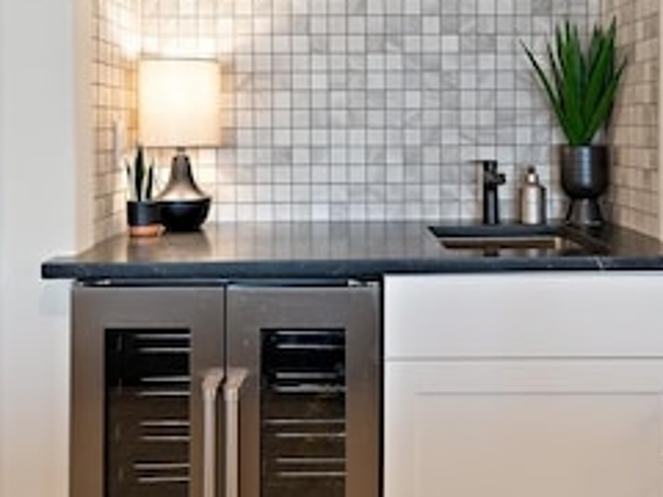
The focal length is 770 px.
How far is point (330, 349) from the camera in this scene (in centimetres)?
166

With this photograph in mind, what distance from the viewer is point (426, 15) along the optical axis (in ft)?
7.13

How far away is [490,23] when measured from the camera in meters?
2.17

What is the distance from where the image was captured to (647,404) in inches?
64.5

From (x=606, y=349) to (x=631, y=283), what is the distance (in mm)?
147

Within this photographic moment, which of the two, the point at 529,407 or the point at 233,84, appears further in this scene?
the point at 233,84

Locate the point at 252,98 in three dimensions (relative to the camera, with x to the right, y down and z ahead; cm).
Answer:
(-23, -45, 221)

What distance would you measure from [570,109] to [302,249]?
2.80 feet

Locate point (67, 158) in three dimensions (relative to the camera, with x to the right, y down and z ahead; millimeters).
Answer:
(-557, -200, 1659)

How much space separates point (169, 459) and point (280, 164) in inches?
34.7

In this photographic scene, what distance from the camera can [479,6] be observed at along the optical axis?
2.17 meters

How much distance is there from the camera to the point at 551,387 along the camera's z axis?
1638 millimetres

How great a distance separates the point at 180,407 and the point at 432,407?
0.52 m

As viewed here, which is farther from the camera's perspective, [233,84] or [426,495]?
[233,84]

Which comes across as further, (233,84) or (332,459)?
(233,84)

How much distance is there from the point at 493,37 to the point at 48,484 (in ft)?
5.22

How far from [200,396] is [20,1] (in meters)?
0.90

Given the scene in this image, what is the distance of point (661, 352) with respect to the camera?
5.33 ft

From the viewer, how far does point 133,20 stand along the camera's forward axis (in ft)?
6.88

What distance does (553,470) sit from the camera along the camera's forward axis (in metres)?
1.66

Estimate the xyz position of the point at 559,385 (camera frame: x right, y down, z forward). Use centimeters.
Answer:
(47, 27, 164)
